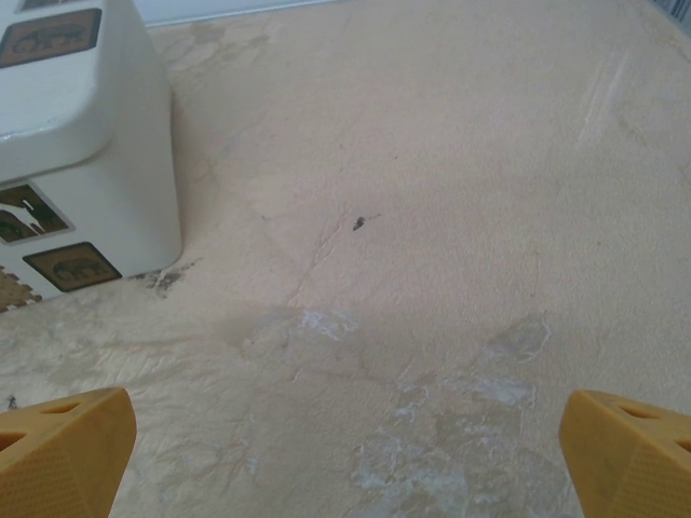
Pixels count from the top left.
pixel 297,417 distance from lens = 153 millimeters
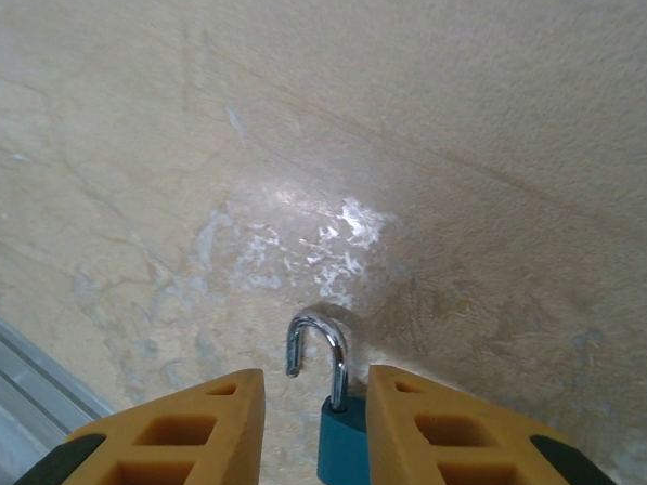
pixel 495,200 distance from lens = 84 millimeters
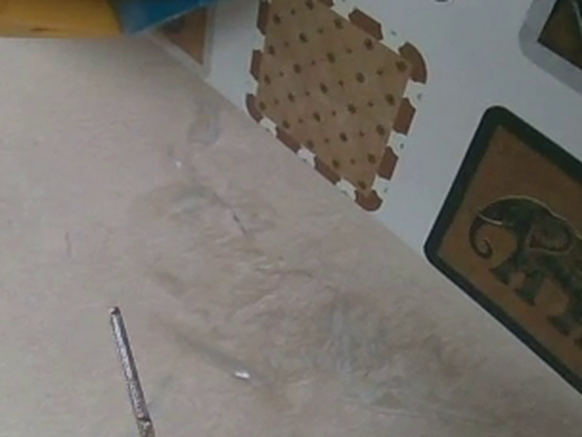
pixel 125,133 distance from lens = 206 millimeters
